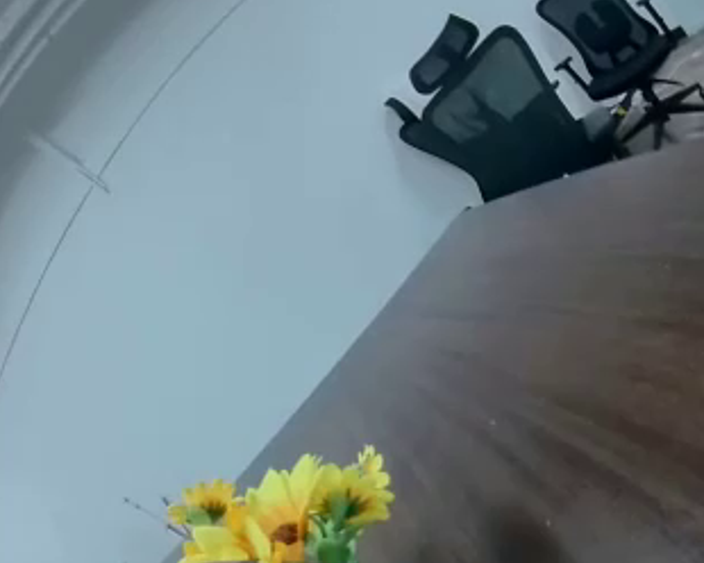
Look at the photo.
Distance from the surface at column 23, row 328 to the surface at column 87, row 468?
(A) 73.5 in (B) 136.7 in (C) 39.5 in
(C)
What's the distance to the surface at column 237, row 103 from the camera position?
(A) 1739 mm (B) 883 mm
(A)
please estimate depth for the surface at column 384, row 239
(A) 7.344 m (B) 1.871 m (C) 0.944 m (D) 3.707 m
(B)
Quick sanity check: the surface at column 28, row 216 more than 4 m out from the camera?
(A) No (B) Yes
(A)
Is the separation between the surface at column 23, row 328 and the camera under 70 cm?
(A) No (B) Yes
(A)
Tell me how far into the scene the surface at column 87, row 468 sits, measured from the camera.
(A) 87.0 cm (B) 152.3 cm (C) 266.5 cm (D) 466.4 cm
(B)
